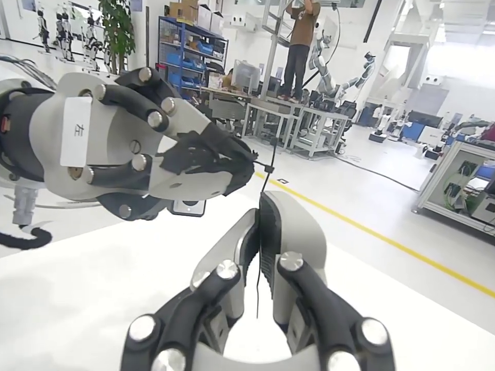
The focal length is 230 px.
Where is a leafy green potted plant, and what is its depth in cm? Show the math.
Position in the image: (115, 13)
Edges: (104, 30), (132, 25)
Span in the image = sqrt((132 - 104)^2 + (30 - 25)^2) = 28 px
True span: about 52.9 cm
Depth = focal length * true span / span in the image = 230 * 52.9 / 28 = 434.5 cm
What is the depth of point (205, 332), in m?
0.07
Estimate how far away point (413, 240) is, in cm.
222.0
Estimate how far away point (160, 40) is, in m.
4.67
